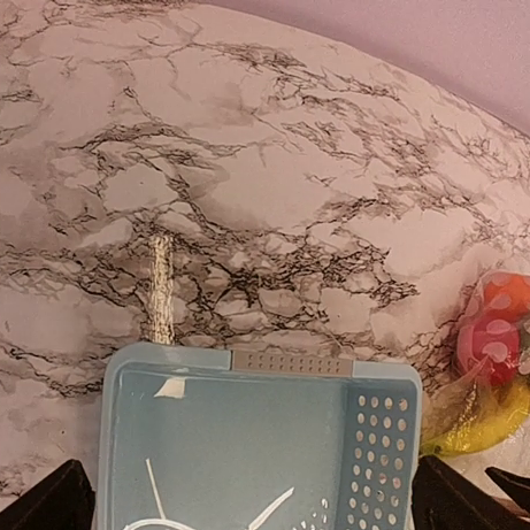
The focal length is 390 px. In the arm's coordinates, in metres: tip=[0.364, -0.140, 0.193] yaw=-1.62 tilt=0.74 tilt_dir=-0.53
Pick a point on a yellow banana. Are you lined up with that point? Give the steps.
Yellow banana: pixel (494, 413)
Spot straight below the gripper: (152, 410)
Offset right in the picture: about 0.323 m
Offset up in the picture: about -0.031 m
Picture right, in the arm's axes = (cos(yaw), sin(yaw)) = (cos(-1.62), sin(-1.62)) = (-0.049, -0.999)
Picture up, in the arm's axes = (-sin(yaw), cos(yaw)) = (0.999, -0.049)
Move = offset right * picture right + offset up * picture up = 0.323 * (-0.049, -0.999) + (-0.031) * (0.999, -0.049) = (-0.047, -0.321) m
Target = tip + move = (0.364, -0.140) + (-0.047, -0.321) = (0.317, -0.461) m
Distance to move = sqrt((-0.047)^2 + (-0.321)^2) = 0.324 m
Lined up (within 0.02 m)? 0.324 >= 0.02, so no
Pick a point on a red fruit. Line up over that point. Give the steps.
Red fruit: pixel (486, 339)
Spot straight below the gripper: (152, 410)
Offset right in the picture: about 0.313 m
Offset up in the picture: about 0.044 m
Picture right, in the arm's axes = (cos(yaw), sin(yaw)) = (cos(-1.62), sin(-1.62)) = (-0.049, -0.999)
Picture up, in the arm's axes = (-sin(yaw), cos(yaw)) = (0.999, -0.049)
Move = offset right * picture right + offset up * picture up = 0.313 * (-0.049, -0.999) + 0.044 * (0.999, -0.049) = (0.029, -0.315) m
Target = tip + move = (0.364, -0.140) + (0.029, -0.315) = (0.393, -0.455) m
Distance to move = sqrt(0.029^2 + (-0.315)^2) = 0.316 m
Lined up before moving (within 0.02 m)? 0.316 >= 0.02, so no
